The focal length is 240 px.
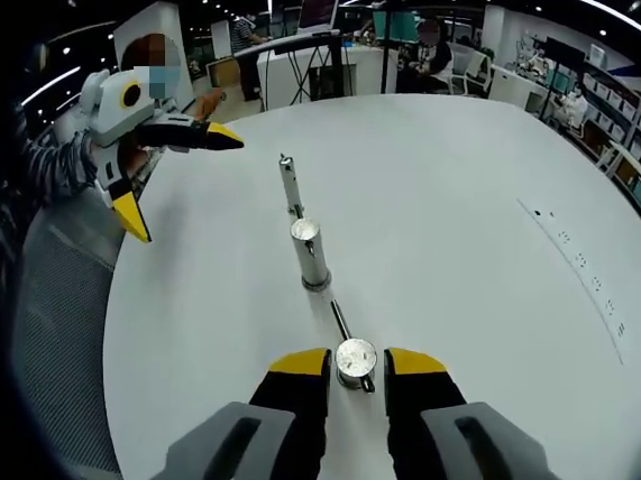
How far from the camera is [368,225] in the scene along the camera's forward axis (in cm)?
23.6

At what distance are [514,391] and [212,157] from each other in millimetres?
511

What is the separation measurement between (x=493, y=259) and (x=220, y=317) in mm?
265

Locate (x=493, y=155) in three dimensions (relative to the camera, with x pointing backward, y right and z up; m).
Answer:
(-0.317, 0.299, 0.153)

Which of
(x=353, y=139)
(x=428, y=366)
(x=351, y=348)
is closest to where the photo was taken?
(x=428, y=366)

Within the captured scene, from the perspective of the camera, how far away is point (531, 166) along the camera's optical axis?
299 millimetres

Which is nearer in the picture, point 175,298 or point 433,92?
point 175,298

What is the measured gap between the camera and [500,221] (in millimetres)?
223

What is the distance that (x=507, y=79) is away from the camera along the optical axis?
1738 millimetres

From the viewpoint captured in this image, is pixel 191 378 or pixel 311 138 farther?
pixel 311 138

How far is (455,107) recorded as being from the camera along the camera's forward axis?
47.4 cm

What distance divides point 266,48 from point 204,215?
439 mm

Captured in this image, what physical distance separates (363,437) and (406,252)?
0.163 m

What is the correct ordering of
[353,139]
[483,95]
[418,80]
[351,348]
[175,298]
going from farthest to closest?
[483,95] → [418,80] → [353,139] → [175,298] → [351,348]

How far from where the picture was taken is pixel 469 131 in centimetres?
37.6

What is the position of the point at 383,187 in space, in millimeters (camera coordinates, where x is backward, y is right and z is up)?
(-273, 74, 63)

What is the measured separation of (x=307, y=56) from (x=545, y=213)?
73.39 inches

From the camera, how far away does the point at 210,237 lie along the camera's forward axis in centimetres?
25.0

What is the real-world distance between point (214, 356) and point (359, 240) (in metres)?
0.168

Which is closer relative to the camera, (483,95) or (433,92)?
(433,92)

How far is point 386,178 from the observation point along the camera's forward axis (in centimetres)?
28.3

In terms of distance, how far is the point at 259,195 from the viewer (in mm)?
285

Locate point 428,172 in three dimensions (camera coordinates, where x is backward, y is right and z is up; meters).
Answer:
(-0.288, 0.143, 0.093)
